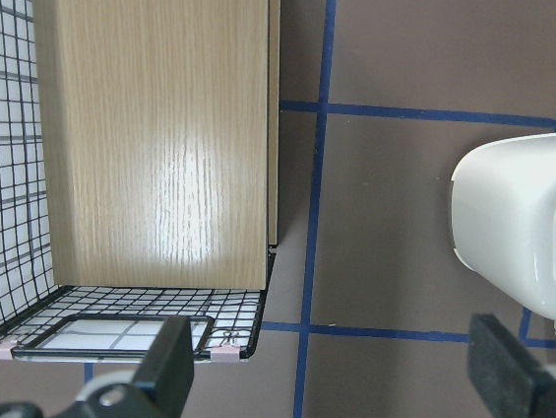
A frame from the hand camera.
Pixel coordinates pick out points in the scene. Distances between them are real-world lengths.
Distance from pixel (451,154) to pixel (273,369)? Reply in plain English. The distance is about 29.5 cm.
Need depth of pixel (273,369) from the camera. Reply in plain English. Approximately 49.4 cm.
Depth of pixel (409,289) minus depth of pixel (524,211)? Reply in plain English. Pixel (409,289) is 15.9 cm farther back.
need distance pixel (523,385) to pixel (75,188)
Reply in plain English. approx 38.8 cm
